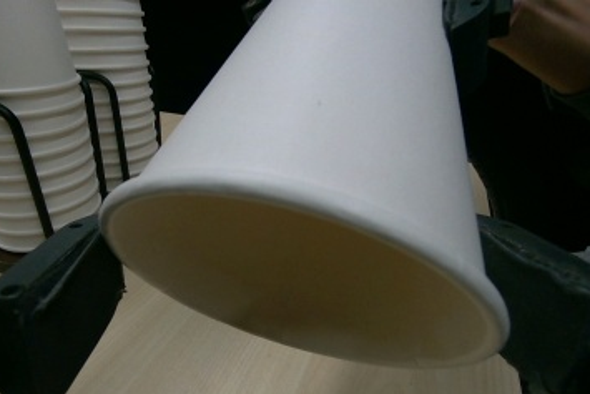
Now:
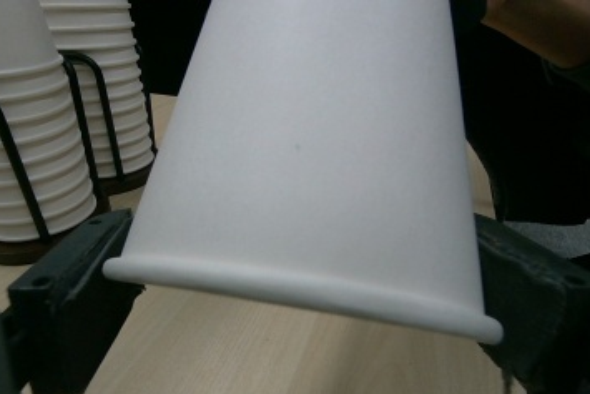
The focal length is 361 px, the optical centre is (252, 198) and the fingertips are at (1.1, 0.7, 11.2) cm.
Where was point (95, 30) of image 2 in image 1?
[111, 52]
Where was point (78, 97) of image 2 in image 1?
[93, 114]
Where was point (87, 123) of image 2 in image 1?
[99, 140]
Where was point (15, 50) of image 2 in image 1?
[37, 69]
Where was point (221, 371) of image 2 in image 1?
[225, 385]
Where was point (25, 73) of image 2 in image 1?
[44, 92]
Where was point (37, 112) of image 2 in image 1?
[53, 128]
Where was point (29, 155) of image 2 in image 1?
[43, 168]
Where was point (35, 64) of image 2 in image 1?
[54, 82]
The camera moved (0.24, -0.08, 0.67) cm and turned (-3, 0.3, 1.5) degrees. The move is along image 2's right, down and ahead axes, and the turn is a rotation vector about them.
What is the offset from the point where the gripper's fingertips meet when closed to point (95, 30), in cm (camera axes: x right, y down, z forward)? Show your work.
Same point in image 1: (111, 52)
Lens distortion: small
Without the rotation = (111, 52) rotated by (3, -0.3, -1.5) degrees = (101, 33)
Disparity in x = 101 − 95 = 6 px, too small to triangulate
Estimated depth ≈ 28.6 cm
Right of the camera ≈ -12.6 cm
Down from the camera ≈ -13.4 cm
Offset = (right, down, depth) − fingertips = (-12.6, -13.4, 28.6) − (1.1, 0.7, 11.2) = (-13.7, -14.1, 17.4) cm
If I closed now, would that point be between the fingertips? no
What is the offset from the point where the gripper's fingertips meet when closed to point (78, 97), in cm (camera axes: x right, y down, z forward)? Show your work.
Same point in image 1: (93, 114)
Lens distortion: small
Without the rotation = (93, 114) rotated by (3, -0.3, -1.5) degrees = (86, 98)
Disparity in x = 86 − 78 = 8 px, too small to triangulate
Estimated depth ≈ 27.7 cm
Right of the camera ≈ -13.4 cm
Down from the camera ≈ -7.9 cm
Offset = (right, down, depth) − fingertips = (-13.4, -7.9, 27.7) − (1.1, 0.7, 11.2) = (-14.5, -8.6, 16.5) cm
If I closed now, would that point be between the fingertips? no
